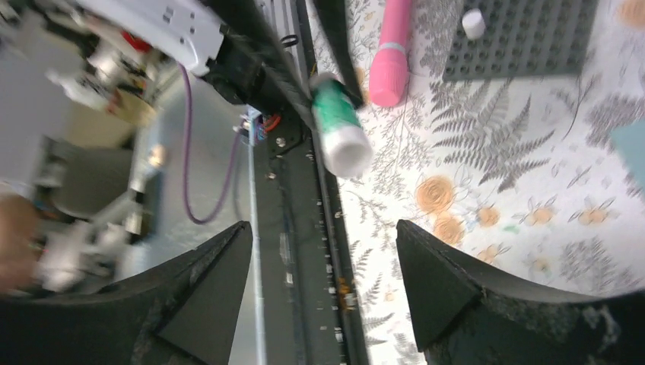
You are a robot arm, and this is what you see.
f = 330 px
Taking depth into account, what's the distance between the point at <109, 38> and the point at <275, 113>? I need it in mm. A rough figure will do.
678
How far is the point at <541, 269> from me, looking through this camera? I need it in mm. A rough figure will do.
270
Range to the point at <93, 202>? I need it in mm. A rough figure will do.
1385
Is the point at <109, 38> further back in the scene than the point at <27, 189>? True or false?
False
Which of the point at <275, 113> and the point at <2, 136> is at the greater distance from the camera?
point at <2, 136>
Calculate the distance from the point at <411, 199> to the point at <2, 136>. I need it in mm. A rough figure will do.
2346
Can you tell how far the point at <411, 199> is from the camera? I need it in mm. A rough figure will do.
361
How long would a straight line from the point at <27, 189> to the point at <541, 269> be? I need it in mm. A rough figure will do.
2394
